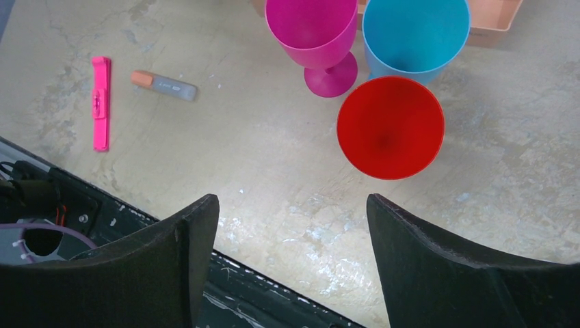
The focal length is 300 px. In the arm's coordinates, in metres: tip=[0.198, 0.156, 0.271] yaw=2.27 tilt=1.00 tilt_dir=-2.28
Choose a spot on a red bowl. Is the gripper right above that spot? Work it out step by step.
Red bowl: pixel (391, 119)
Spot straight below the gripper: (342, 196)
Error right in the image: about 0.058 m
Error up in the image: about 0.072 m
Image right, in the arm's axes = (cos(yaw), sin(yaw)) = (cos(2.27), sin(2.27)) = (-0.644, 0.765)
Image up, in the arm's axes = (-sin(yaw), cos(yaw)) = (-0.765, -0.644)
Move = error right * image right + error up * image up = 0.058 * (-0.644, 0.765) + 0.072 * (-0.765, -0.644) = (-0.092, -0.002) m
New position = tip + move = (0.198, 0.156) + (-0.092, -0.002) = (0.106, 0.154) m
Distance to move = sqrt((-0.092)^2 + (-0.002)^2) = 0.092 m
Lined up (within 0.02 m)? 0.092 >= 0.02, so no
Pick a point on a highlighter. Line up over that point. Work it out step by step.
Highlighter: pixel (148, 80)
Spot straight below the gripper: (342, 196)
Error right in the image: about -0.301 m
Error up in the image: about 0.183 m
Image right, in the arm's axes = (cos(yaw), sin(yaw)) = (cos(2.27), sin(2.27)) = (-0.644, 0.765)
Image up, in the arm's axes = (-sin(yaw), cos(yaw)) = (-0.765, -0.644)
Move = error right * image right + error up * image up = -0.301 * (-0.644, 0.765) + 0.183 * (-0.765, -0.644) = (0.054, -0.348) m
New position = tip + move = (0.198, 0.156) + (0.054, -0.348) = (0.252, -0.192) m
Distance to move = sqrt(0.054^2 + (-0.348)^2) = 0.352 m
Lined up before the move (within 0.02 m)? 0.352 >= 0.02, so no
